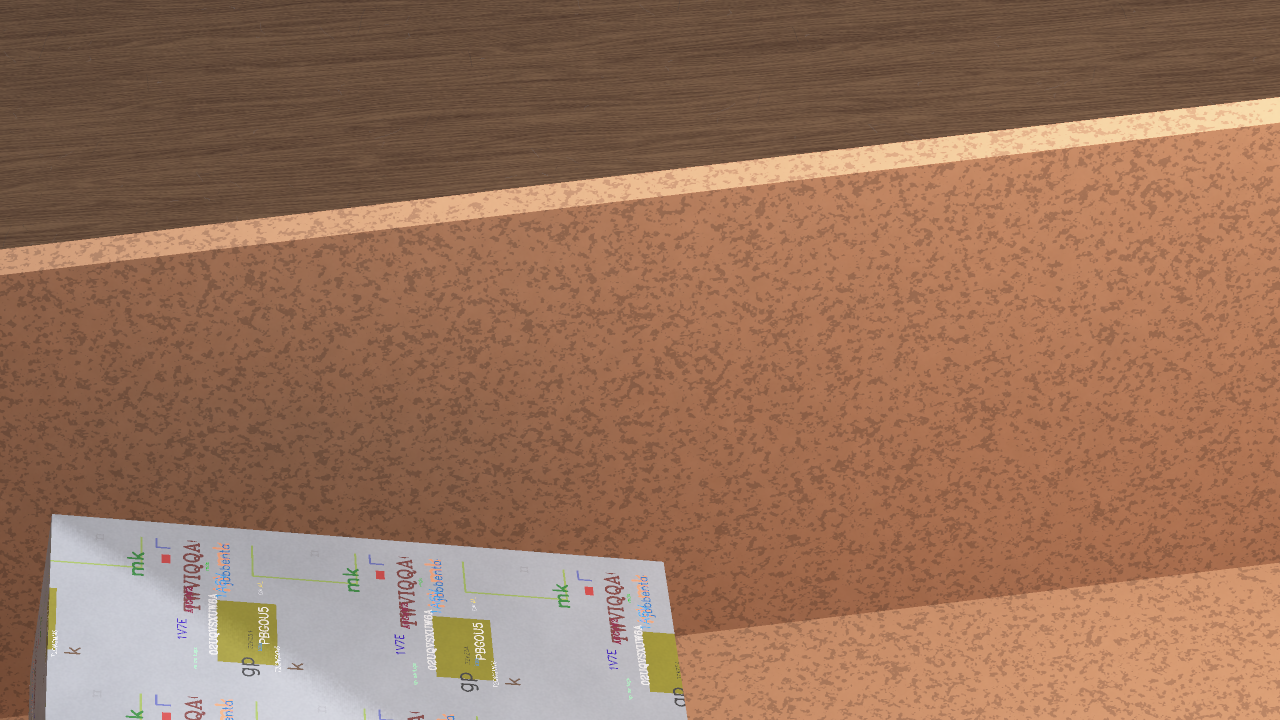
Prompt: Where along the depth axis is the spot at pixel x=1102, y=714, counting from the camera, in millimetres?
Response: about 1039 millimetres

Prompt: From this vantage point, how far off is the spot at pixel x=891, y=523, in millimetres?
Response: about 1057 millimetres

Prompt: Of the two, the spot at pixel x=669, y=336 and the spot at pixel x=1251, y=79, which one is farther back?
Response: the spot at pixel x=1251, y=79

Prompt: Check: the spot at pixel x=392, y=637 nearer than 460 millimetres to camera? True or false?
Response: false

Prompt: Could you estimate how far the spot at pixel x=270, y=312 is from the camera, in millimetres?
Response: about 985 millimetres

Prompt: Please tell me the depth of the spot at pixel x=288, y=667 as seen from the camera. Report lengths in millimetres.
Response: about 909 millimetres

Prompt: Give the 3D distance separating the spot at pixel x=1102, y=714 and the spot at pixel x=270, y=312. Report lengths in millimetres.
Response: about 271 millimetres

